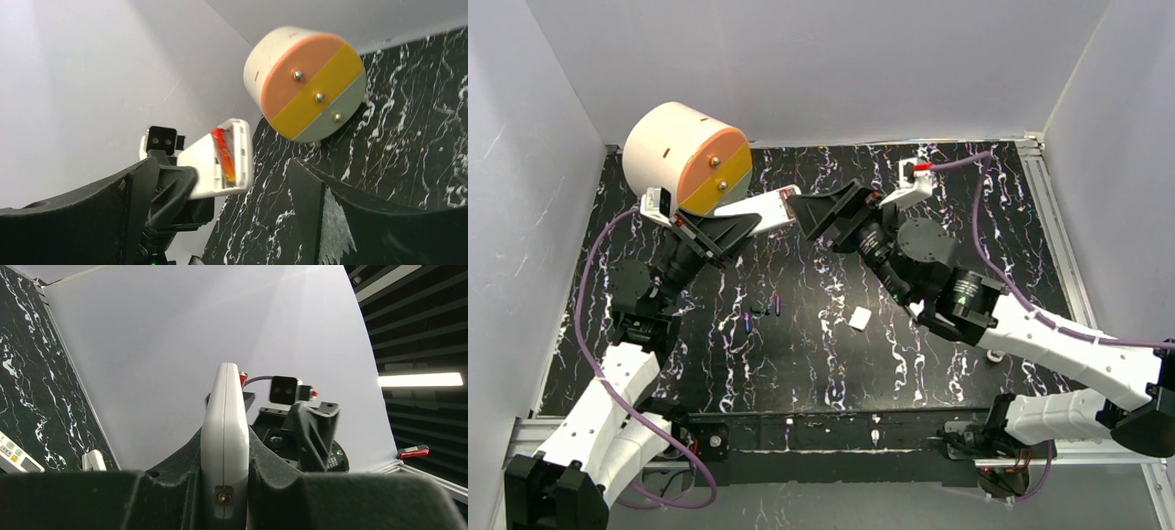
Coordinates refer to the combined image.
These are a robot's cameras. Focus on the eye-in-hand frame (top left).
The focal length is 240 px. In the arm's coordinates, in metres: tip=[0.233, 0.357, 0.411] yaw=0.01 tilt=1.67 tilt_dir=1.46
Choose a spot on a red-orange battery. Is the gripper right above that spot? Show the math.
Red-orange battery: pixel (224, 152)
Spot straight below the gripper: (247, 177)
Gap right in the image ≈ -0.010 m
Gap up in the image ≈ 0.023 m
Image right, in the arm's axes = (cos(yaw), sin(yaw)) = (cos(0.01), sin(0.01)) = (1.000, 0.010)
Image up, in the arm's axes = (-sin(yaw), cos(yaw)) = (-0.010, 1.000)
Move = gap right * image right + gap up * image up = -0.010 * (1.000, 0.010) + 0.023 * (-0.010, 1.000) = (-0.010, 0.023) m
Target = tip + move = (0.233, 0.357) + (-0.010, 0.023) = (0.223, 0.380) m
Length of the move = sqrt((-0.010)^2 + 0.023^2) = 0.025 m
Lined up (within 0.02 m)? 0.025 >= 0.02, so no
